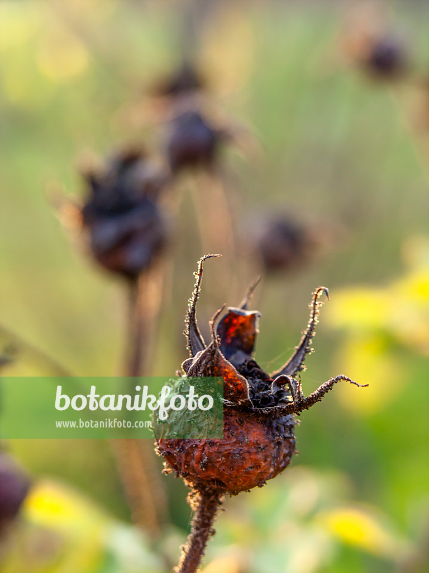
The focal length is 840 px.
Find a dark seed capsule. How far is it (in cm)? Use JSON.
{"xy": [125, 214], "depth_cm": 16.9}
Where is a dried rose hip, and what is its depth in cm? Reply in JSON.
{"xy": [243, 403], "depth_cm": 10.5}
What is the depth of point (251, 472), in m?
0.104
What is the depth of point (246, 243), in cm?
22.1
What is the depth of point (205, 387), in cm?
10.5
